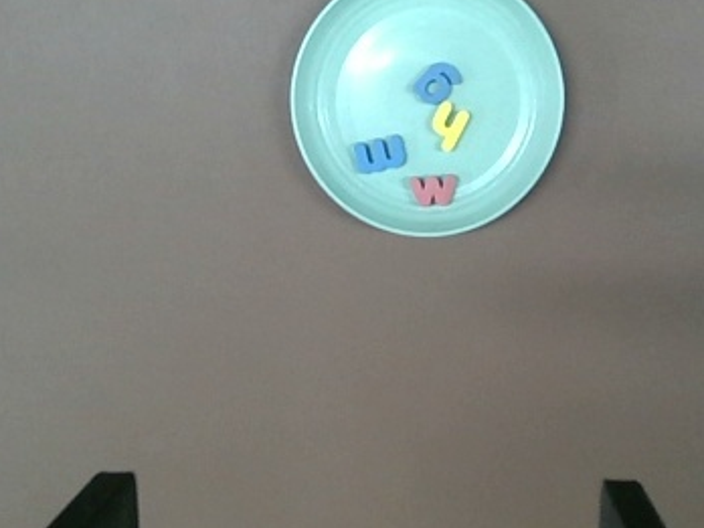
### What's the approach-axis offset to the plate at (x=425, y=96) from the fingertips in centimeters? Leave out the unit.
43.2

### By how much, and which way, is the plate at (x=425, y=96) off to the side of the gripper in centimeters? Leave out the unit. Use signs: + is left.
-1.3

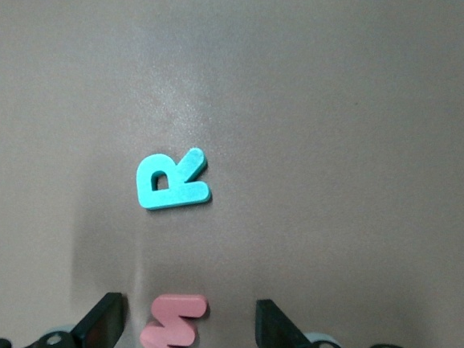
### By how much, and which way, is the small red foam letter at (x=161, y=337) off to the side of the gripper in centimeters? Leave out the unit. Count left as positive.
1.2

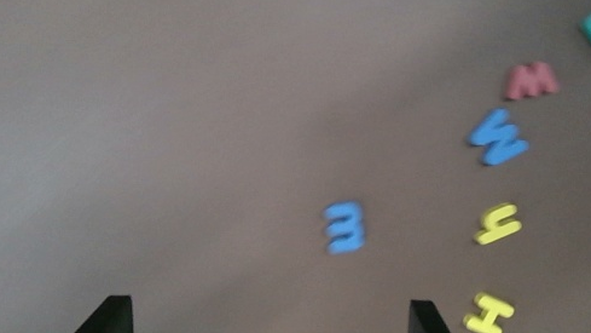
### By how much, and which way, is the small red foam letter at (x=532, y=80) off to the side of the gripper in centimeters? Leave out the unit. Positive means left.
-18.2

